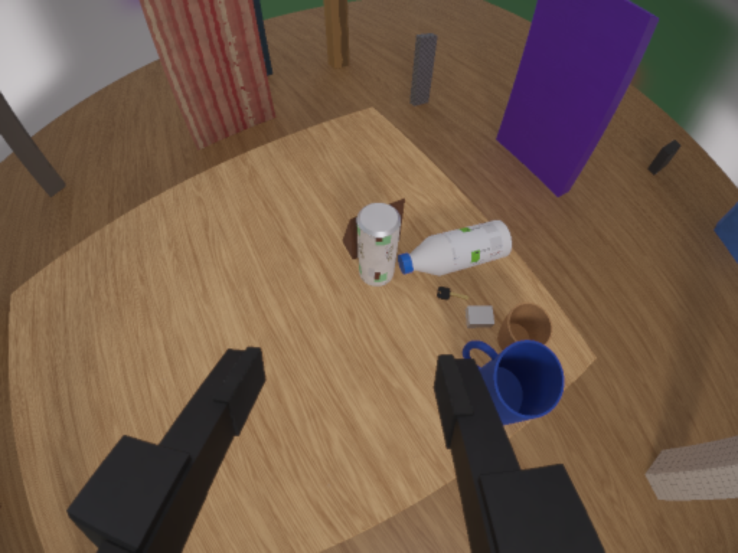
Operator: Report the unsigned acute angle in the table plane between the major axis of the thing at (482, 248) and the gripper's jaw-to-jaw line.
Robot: 19 deg.
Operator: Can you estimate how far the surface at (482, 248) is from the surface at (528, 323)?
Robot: 13.2 cm.
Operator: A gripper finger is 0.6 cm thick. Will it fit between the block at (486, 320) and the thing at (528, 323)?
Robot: Yes.
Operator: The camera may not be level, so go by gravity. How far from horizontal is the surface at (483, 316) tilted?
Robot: 2 deg.
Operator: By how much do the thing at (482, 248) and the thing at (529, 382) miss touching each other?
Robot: 12.0 cm.
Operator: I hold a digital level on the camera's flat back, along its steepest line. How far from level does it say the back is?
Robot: 29 deg.
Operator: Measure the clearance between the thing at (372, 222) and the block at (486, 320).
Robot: 12.0 cm.
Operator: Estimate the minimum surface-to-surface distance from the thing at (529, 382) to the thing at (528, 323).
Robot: 1.2 cm.
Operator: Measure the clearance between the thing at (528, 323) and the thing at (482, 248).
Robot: 9.0 cm.
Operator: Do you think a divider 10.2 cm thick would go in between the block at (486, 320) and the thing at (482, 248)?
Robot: No.
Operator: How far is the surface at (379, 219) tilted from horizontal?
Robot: 0 deg.
